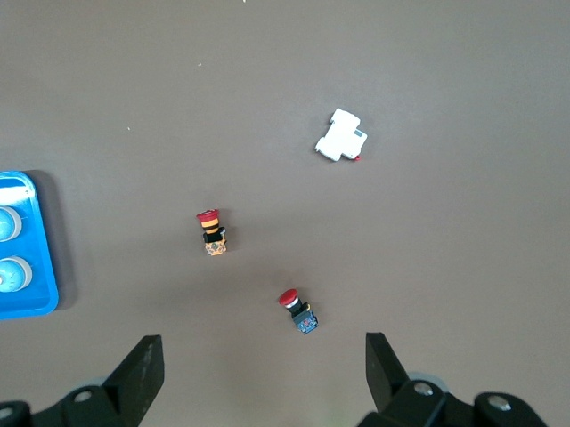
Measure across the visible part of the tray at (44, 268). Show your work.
Actual size ≈ 25.8 cm
Edge pixels: (29, 176), (29, 317)
Apparent size = 317 - 176 = 141 px
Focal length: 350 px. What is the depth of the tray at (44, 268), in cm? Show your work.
Distance = focal length × actual size / apparent size = 350 × 25.8 / 141 = 64.0 cm
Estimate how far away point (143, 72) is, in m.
0.593
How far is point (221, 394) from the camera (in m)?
0.673
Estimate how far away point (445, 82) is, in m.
0.582
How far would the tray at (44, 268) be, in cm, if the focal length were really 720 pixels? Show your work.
Distance = focal length × actual size / apparent size = 720 × 25.8 / 141 = 131.7 cm
